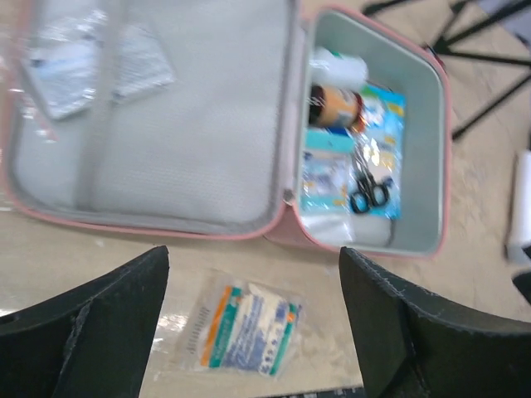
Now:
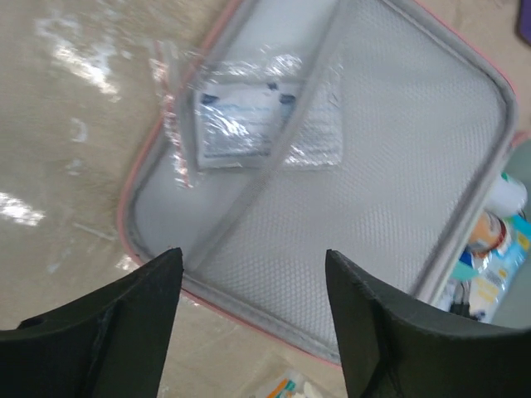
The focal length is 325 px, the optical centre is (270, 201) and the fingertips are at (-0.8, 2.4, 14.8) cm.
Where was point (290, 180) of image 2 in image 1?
[136, 104]
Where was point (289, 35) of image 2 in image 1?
out of view
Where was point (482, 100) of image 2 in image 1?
out of view
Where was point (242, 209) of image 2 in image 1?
[102, 141]
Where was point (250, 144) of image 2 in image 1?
[88, 87]
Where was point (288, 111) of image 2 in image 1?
[105, 53]
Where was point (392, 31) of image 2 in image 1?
out of view
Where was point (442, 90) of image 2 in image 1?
out of view
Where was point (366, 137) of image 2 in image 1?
[183, 51]
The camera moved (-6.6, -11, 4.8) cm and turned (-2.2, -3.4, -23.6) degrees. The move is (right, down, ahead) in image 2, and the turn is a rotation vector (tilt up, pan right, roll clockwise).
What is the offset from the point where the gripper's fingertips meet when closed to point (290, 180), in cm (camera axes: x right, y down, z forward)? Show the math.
In image 1: (136, 104)
Lens distortion: small
Corrected for the turn = (136, 104) rotated by (2.2, 3.4, 23.6) degrees = (208, 51)
Parallax in y = 51 - 180 = -129 px
Pixels from centre = 51 - 201 = -150 px
Depth = (focal length * move down - pixels from centre * move ahead) / parallax = (325 * (-11) - (-150) * 4.8) / (-129) = (-3575 - (-720)) / (-129) = -2855 / (-129) = 22.1 cm
Right of the camera = (x - centre x) * depth / focal length = (290 - 270) * 22.1 / 325 = 1.4 cm
Down from the camera = (y - centre y) * depth / focal length = (180 - 201) * 22.1 / 325 = -1.4 cm
Offset = (right, down, depth) - fingertips = (1.4, -1.4, 22.1) - (-0.8, 2.4, 14.8) = (2.2, -3.8, 7.3) cm
Between the fingers? no
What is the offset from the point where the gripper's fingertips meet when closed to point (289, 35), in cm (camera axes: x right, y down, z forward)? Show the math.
In image 1: out of view, so can't triangulate
Depth ≈ 20.5 cm
Right of the camera = (x - centre x) * depth / focal length = (289 - 270) * 20.5 / 325 = 1.2 cm
Down from the camera = (y - centre y) * depth / focal length = (35 - 201) * 20.5 / 325 = -10.5 cm
Offset = (right, down, depth) - fingertips = (1.2, -10.5, 20.5) - (-0.8, 2.4, 14.8) = (2.0, -12.9, 5.7) cm
Between the fingers? no
